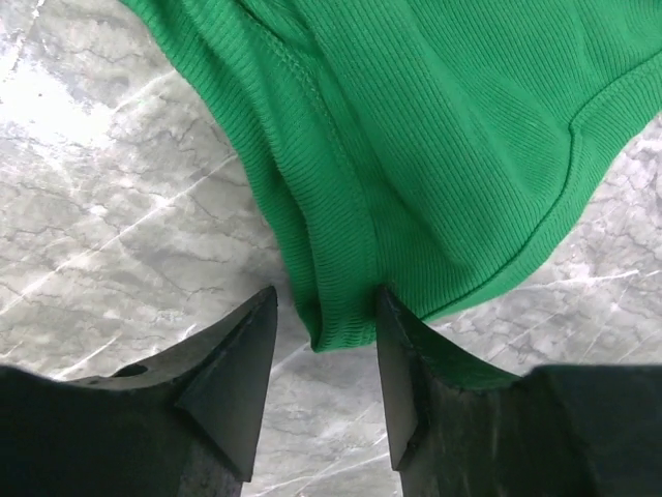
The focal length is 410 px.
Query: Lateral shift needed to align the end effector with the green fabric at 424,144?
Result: Right by 1.2 in.
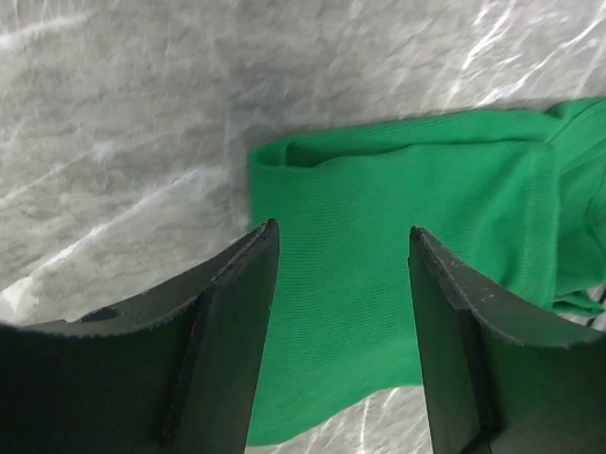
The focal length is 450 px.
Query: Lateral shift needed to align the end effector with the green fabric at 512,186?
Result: Right by 3.8 in.
